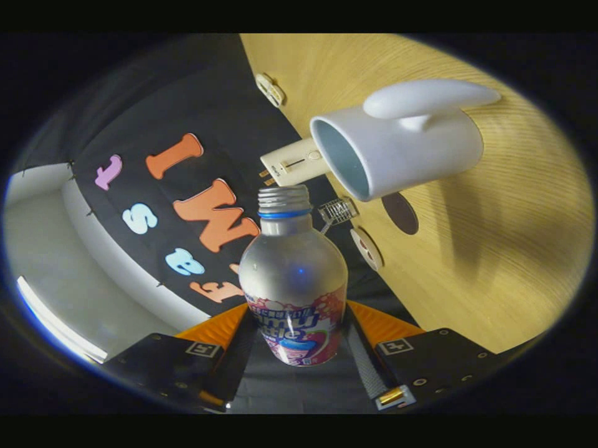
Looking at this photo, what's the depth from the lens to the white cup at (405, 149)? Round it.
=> approx. 8 cm
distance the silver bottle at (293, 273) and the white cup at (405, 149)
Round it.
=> approx. 9 cm
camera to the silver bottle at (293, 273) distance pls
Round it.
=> approx. 9 cm
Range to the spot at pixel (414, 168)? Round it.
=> approx. 8 cm
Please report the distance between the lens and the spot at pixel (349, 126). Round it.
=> approx. 8 cm
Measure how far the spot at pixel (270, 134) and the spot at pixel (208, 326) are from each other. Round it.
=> approx. 83 cm
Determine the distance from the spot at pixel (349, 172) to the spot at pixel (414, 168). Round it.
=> approx. 6 cm
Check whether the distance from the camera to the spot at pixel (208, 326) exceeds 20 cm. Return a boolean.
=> false
